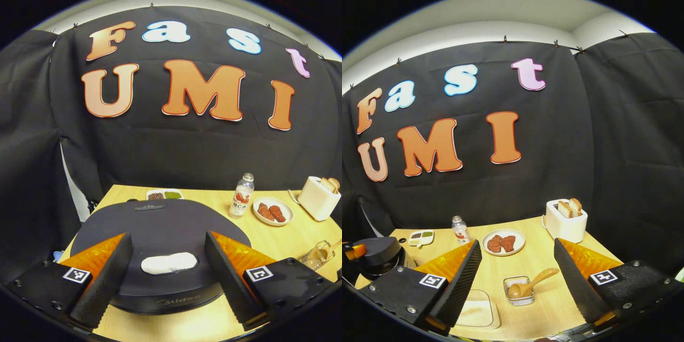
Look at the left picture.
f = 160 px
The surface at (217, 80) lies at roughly fifty-two centimetres from the camera.
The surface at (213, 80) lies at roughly fifty-three centimetres from the camera.
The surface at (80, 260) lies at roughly eight centimetres from the camera.
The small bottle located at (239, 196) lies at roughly forty-nine centimetres from the camera.
